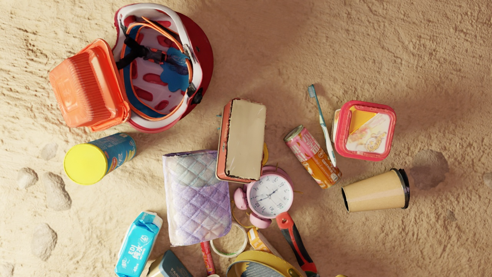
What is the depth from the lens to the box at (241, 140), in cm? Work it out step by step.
Edge pixels: (248, 100), (239, 183)
Real size parallel to the image plane ~ 17.3 cm
Size in pixels = sqrt((248 - 239)**2 + (183 - 100)**2) = 83 px
Focal length ~ 350 px
Distance from the camera = focal length * real size / size in pixels = 350 * 17.3 / 83 = 73.0 cm
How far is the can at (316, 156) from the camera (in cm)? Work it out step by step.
Edge pixels: (291, 131), (334, 184)
Real size parallel to the image plane ~ 15.4 cm
Size in pixels = sqrt((334 - 291)**2 + (184 - 131)**2) = 68 px
Distance from the camera = focal length * real size / size in pixels = 350 * 15.4 / 68 = 79.3 cm
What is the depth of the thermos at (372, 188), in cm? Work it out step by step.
Edge pixels: (341, 191), (409, 187)
Real size parallel to the image plane ~ 15.3 cm
Size in pixels = sqrt((409 - 341)**2 + (191 - 187)**2) = 68 px
Distance from the camera = focal length * real size / size in pixels = 350 * 15.3 / 68 = 78.8 cm
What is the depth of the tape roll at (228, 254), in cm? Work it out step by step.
Edge pixels: (216, 254), (245, 230)
Real size parallel to the image plane ~ 8.7 cm
Size in pixels = sqrt((245 - 216)**2 + (254 - 230)**2) = 38 px
Distance from the camera = focal length * real size / size in pixels = 350 * 8.7 / 38 = 80.1 cm
